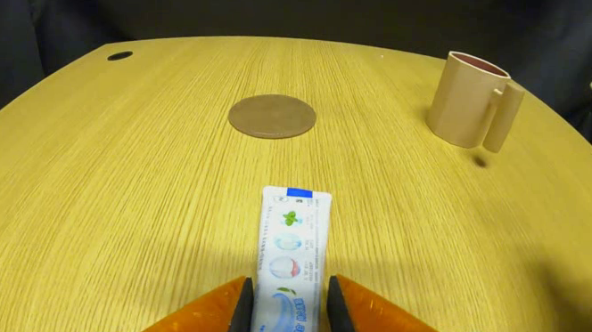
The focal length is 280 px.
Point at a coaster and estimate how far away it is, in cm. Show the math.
Location: (272, 116)
Edges: (228, 117), (316, 117)
Size in pixels = 316 - 228 = 88 px
Physical size ≈ 8.9 cm
Depth = focal length * physical size / size in pixels = 280 * 8.9 / 88 = 28.3 cm
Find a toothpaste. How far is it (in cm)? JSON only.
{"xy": [286, 287], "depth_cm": 12.3}
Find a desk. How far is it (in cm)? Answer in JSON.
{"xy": [84, 198], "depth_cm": 17.4}
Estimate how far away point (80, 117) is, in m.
0.26
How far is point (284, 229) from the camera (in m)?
0.14
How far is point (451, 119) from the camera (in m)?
0.26
